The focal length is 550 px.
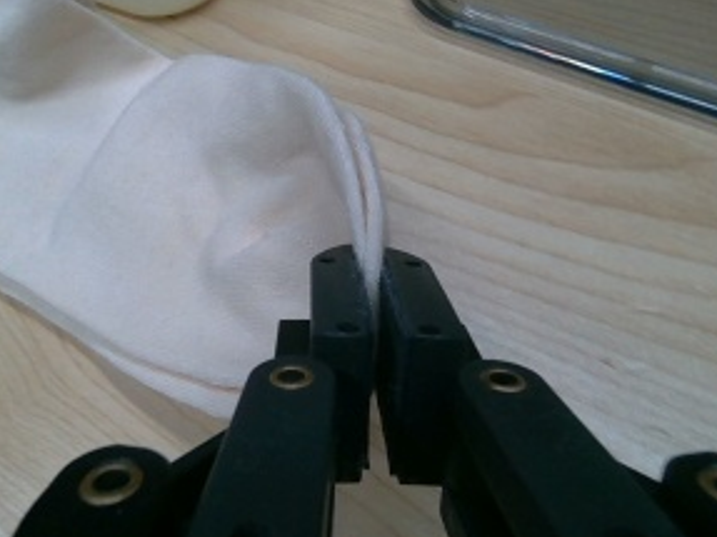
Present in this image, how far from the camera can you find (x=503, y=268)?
0.449ft

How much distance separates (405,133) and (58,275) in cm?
10.3

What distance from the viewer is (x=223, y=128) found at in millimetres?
141

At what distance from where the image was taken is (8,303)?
0.138 metres

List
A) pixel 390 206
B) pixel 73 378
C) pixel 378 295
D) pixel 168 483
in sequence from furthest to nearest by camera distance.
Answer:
pixel 390 206 > pixel 73 378 > pixel 378 295 > pixel 168 483

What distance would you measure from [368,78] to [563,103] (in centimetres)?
6.0

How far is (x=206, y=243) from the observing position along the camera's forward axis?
0.124 meters

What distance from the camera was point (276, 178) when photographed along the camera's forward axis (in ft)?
0.426

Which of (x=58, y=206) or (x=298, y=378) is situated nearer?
(x=298, y=378)

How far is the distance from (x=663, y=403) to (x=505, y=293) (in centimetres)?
3.9

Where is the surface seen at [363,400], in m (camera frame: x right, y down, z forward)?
(0.001, 0.019, 0.077)

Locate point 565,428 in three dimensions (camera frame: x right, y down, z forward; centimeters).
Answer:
(2.3, 1.8, 6.3)

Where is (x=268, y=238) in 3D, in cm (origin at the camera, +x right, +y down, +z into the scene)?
(-2.0, -0.7, 11.9)

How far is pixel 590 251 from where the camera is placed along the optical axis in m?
0.138

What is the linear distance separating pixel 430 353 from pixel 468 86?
122 millimetres

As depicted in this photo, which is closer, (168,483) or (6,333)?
(168,483)

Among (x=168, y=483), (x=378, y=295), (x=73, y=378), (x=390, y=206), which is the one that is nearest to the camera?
(x=168, y=483)

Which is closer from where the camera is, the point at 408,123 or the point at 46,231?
the point at 46,231

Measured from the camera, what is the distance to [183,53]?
192 millimetres

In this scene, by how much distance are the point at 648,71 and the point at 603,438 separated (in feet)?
0.378

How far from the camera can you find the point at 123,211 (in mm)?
133

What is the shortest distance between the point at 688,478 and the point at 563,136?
119mm

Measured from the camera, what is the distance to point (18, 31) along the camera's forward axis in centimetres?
14.2
